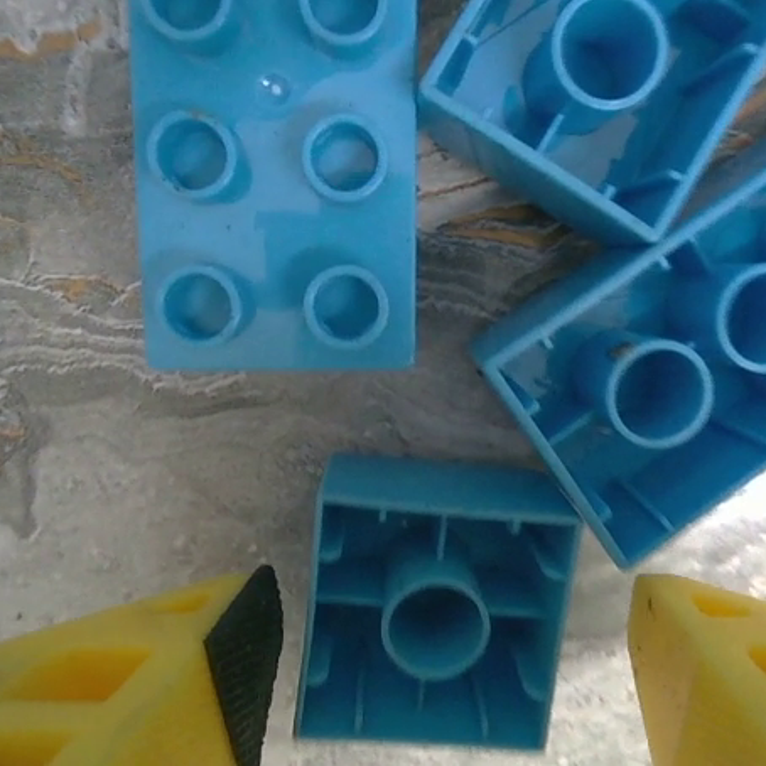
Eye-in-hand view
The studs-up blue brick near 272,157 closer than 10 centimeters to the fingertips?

yes

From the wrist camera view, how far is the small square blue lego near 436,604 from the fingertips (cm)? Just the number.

0.7

